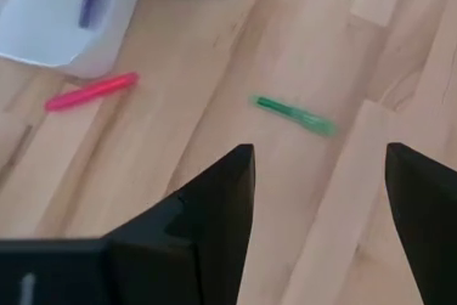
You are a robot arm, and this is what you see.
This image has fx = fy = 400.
If the green marker located at (315, 123) tows the pink marker located at (102, 88) behind it, which way is the pair heading in the image, right or left?
=> right
If you're looking at the pink marker located at (102, 88) in the image and want to look at the green marker located at (315, 123) next, which way do you shift your gaze, right or left?
=> right
